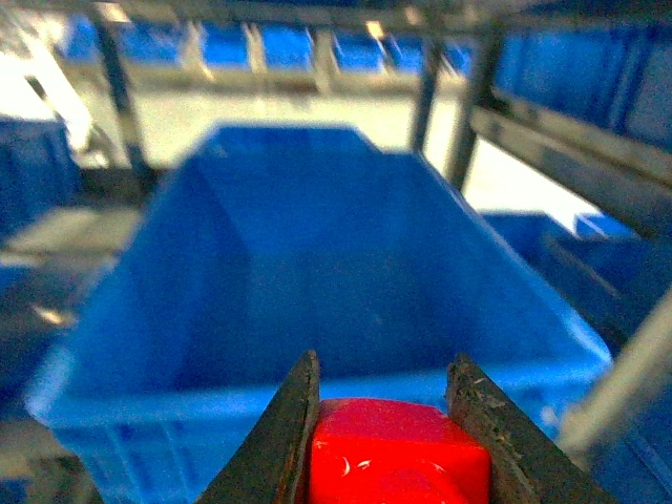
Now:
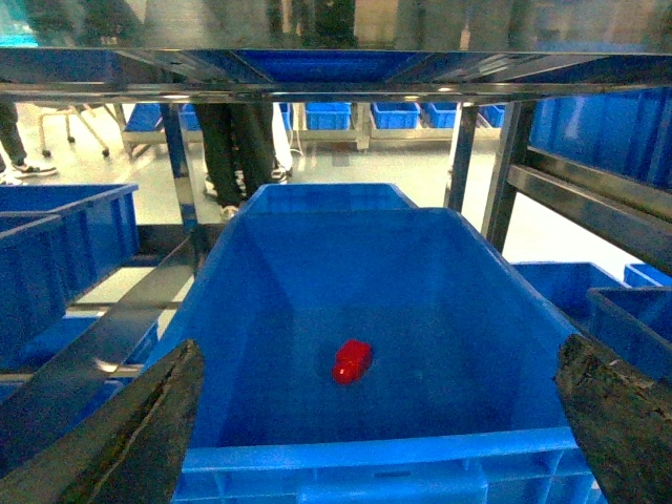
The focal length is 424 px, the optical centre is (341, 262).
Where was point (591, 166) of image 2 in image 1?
[554, 110]
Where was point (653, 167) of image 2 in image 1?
[614, 112]
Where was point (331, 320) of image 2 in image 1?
[289, 265]
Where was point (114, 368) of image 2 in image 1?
[58, 317]
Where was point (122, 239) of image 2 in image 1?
[57, 181]
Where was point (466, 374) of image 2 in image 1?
[424, 317]
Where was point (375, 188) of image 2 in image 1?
[336, 131]
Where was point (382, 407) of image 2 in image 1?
[341, 351]
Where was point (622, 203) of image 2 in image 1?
[581, 149]
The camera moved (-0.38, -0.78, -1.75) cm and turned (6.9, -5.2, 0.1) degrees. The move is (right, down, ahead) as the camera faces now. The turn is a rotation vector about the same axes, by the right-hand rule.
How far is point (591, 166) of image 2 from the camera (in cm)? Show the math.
Match in image 1: (554, 110)
Lens distortion: small
With the camera's turn undone = (554, 110) rotated by (-6.9, 5.2, -0.1) degrees = (596, 159)
Parallax in y = 159 - 166 = -7 px, too small to triangulate
Depth ≈ 78.9 cm
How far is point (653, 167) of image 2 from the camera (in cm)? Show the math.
Match in image 1: (614, 112)
Lens distortion: small
With the camera's turn undone = (614, 112) rotated by (-6.9, 5.2, -0.1) degrees = (660, 159)
Parallax in y = 159 - 167 = -8 px, too small to triangulate
Depth ≈ 65.5 cm
